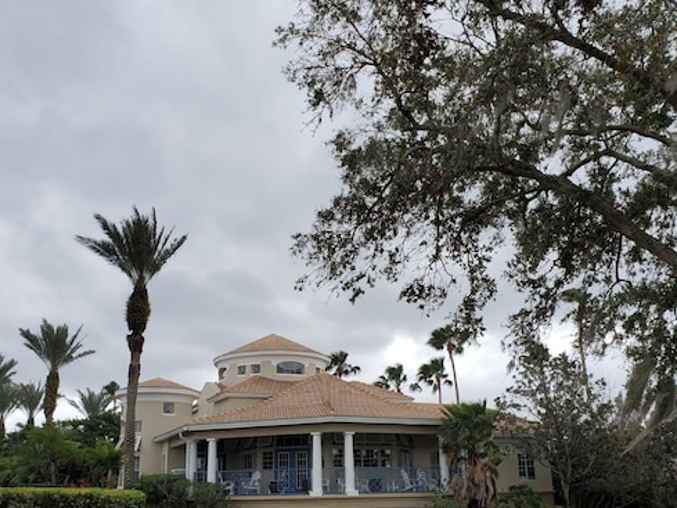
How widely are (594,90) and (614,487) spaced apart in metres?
23.7

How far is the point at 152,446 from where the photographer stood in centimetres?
3741

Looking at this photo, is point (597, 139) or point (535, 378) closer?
point (597, 139)

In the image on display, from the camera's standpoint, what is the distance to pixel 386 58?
1159cm

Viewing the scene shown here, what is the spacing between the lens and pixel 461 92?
11.5 m

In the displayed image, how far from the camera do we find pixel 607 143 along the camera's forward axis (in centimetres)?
1199

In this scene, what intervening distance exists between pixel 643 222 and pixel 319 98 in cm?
578

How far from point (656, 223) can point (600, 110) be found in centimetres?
255

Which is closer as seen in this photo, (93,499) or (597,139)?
(597,139)

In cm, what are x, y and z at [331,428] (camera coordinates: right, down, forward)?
(-26, 657, 2752)

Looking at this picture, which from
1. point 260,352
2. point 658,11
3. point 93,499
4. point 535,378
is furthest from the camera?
point 260,352

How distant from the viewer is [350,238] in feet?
40.4

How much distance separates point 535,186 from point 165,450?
96.5 ft

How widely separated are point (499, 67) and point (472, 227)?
119 inches

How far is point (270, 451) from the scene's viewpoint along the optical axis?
3102cm

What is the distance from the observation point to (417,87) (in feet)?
38.7

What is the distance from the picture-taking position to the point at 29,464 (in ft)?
105

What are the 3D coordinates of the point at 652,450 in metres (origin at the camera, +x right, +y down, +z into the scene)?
(13.72, 8.59, 32.13)

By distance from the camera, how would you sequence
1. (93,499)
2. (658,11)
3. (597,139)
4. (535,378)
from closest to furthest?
(658,11)
(597,139)
(93,499)
(535,378)

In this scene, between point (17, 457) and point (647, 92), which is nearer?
point (647, 92)

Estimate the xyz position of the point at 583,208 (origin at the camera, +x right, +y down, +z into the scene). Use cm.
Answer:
(408, -76, 1233)

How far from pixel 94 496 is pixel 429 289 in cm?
1908

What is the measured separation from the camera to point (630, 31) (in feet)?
33.9
